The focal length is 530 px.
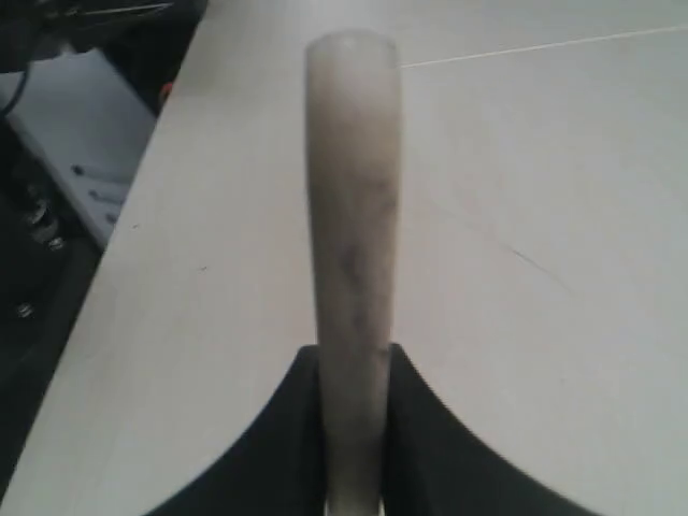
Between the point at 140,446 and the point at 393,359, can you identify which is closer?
the point at 393,359

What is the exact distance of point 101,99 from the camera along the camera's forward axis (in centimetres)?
119.6

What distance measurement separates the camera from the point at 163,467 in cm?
31.7

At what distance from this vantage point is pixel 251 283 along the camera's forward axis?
0.42 m

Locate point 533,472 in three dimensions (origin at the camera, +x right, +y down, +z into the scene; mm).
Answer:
(104, 129, 292)

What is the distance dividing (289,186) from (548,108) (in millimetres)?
288

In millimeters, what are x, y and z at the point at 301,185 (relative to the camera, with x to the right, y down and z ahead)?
(-40, -50, 518)

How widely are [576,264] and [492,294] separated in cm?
6.9

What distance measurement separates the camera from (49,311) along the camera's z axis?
1.275 feet

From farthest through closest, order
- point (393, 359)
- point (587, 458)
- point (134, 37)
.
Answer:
point (134, 37), point (587, 458), point (393, 359)

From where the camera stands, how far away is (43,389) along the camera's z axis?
1.208ft

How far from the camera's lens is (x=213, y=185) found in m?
0.54

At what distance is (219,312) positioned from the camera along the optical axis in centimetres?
40.5

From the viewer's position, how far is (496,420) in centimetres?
31.6

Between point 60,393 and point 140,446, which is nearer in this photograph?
point 140,446

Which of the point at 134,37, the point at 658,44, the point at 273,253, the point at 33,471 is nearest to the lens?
the point at 33,471

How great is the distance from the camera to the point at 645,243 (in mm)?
405

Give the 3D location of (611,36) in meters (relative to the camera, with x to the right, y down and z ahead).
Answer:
(0.339, -0.253, 0.674)

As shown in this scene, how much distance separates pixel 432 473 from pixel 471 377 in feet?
0.93

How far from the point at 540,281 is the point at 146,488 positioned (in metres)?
0.29

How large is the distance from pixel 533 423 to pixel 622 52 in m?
0.51

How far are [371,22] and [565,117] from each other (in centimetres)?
38.5
